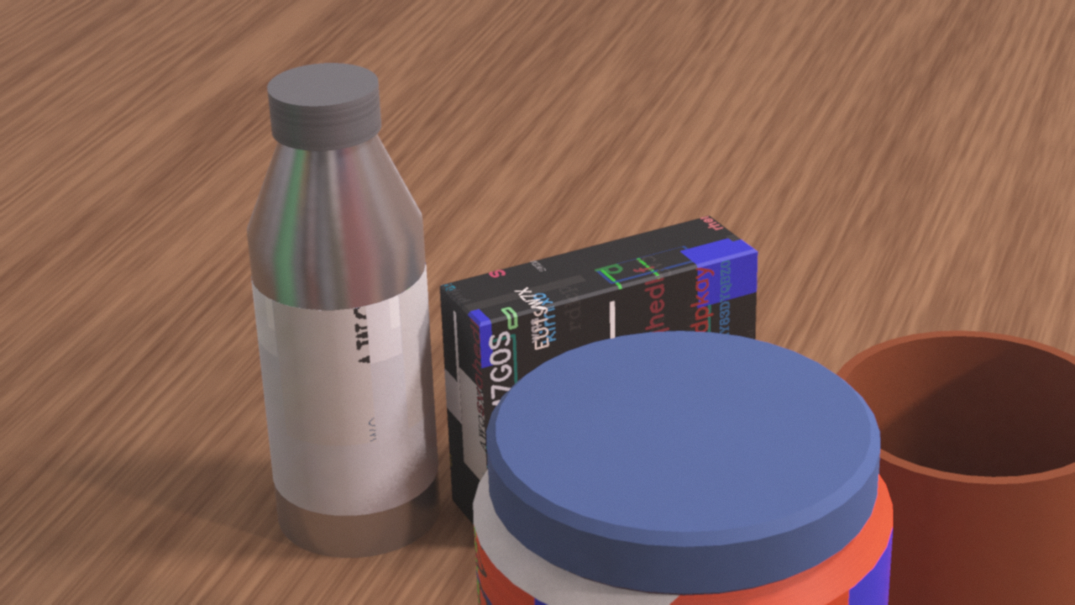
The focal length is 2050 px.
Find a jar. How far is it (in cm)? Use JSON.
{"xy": [682, 480], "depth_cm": 40.4}
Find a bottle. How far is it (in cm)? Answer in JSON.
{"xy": [343, 323], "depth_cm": 56.1}
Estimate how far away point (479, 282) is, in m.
0.586
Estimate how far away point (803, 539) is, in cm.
39.4
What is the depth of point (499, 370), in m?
0.575
